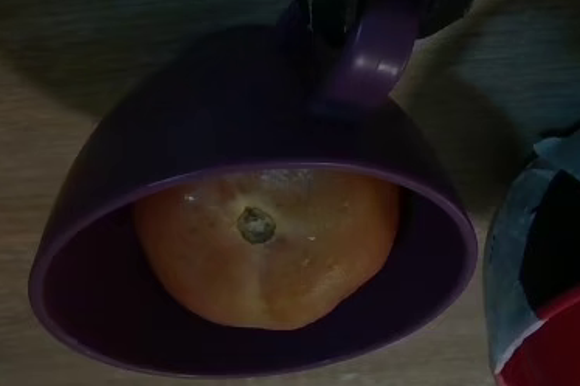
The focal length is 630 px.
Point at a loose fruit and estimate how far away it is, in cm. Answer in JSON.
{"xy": [262, 247], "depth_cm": 15.0}
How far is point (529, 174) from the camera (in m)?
0.211
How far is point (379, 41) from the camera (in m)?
0.087
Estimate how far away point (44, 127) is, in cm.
20.7
